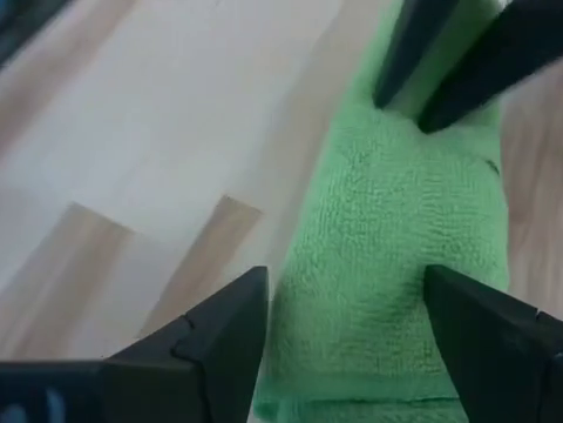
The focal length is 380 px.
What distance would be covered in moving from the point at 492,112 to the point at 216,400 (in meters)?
0.137

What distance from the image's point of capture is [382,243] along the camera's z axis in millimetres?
115

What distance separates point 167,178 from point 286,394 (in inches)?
3.30

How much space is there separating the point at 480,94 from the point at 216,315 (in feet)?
0.338

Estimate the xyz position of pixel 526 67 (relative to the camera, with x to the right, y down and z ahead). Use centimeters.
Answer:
(7.1, -4.2, 10.4)

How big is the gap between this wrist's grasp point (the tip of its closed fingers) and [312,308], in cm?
1.4

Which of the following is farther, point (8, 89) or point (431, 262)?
point (8, 89)

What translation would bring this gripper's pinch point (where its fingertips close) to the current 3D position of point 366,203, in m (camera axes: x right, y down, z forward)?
(0.008, -0.021, 0.012)

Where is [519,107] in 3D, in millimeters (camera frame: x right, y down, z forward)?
(110, -48, 168)

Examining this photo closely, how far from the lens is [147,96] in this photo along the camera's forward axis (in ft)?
0.504

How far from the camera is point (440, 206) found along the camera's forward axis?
0.120 metres

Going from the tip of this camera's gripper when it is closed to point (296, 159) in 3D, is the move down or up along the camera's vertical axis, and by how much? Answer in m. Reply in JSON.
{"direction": "up", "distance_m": 0.039}

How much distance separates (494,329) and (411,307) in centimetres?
3.9

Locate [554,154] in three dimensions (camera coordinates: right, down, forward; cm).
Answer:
(12.1, -2.5, 16.0)

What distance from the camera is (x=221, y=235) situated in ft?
0.443

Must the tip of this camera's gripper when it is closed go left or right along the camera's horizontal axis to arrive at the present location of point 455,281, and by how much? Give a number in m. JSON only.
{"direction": "right", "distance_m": 0.023}

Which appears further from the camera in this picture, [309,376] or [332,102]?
[332,102]

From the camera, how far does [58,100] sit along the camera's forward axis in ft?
0.491

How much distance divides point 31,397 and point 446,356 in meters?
0.085

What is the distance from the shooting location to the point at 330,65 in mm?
168

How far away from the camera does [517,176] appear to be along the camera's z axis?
15.4 cm

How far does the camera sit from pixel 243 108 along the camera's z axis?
155mm

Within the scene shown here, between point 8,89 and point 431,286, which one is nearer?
point 431,286

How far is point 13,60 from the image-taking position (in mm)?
155
